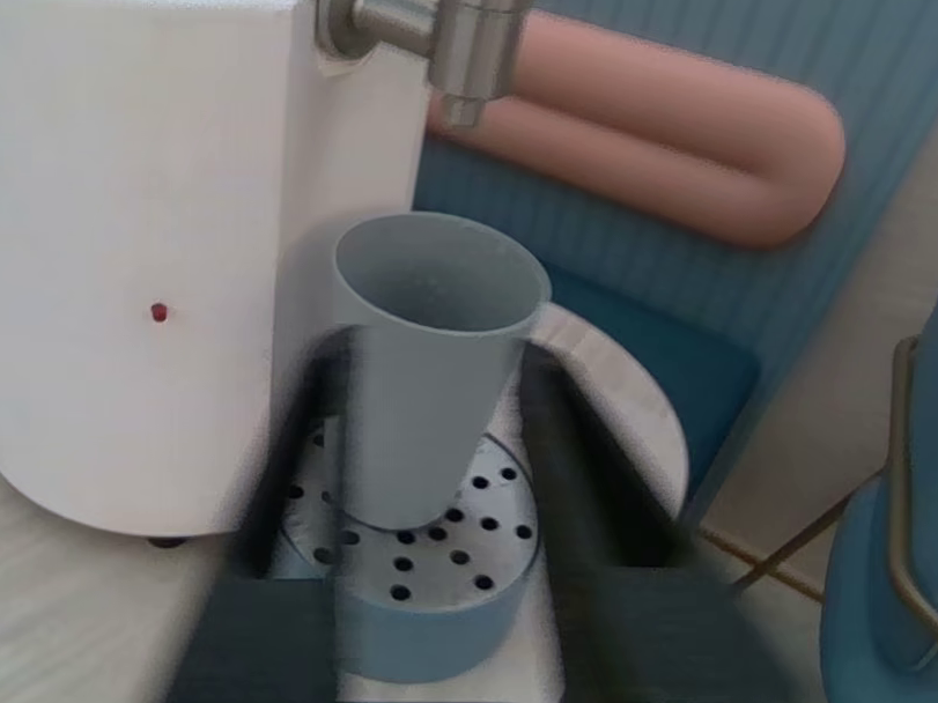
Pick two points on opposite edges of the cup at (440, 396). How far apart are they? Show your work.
Real span: about 12.0 cm
Edge pixels: (440, 214), (440, 516)
Span in the image = 516 - 214 = 302 px
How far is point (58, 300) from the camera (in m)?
0.263
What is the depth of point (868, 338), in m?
1.046
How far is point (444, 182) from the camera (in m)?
1.324
